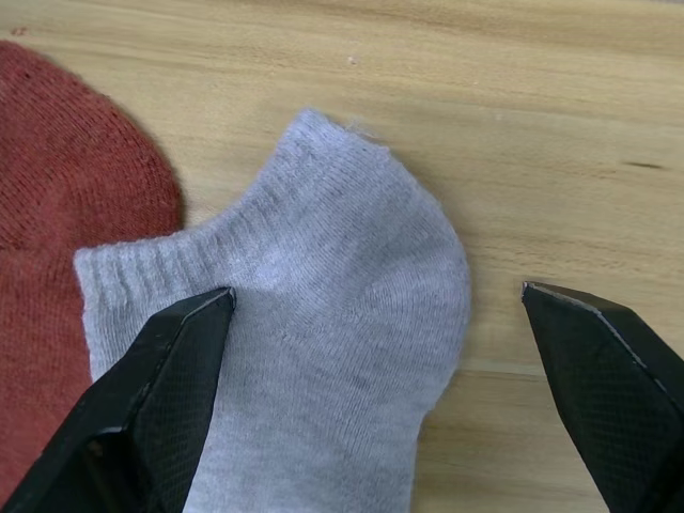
(1) How distant is the surface at <92, 212> from the surface at <295, 239> (cm)? Reply in plain English.
Solution: I'd say 4.8 centimetres.
(2) At what distance from the camera does the surface at <92, 212> appear (cm)? Reply in plain English.
Solution: The surface at <92, 212> sits about 9.8 centimetres away.
(3) In the actual world, the surface at <626, 359> is how far from the surface at <311, 293> (cm)? Reply in plain English.
Solution: Straight line: 6.2 centimetres.
(4) I'd like the distance from the camera to the surface at <247, 22>. [cm] Reply in plain English.
Solution: About 10.2 centimetres.
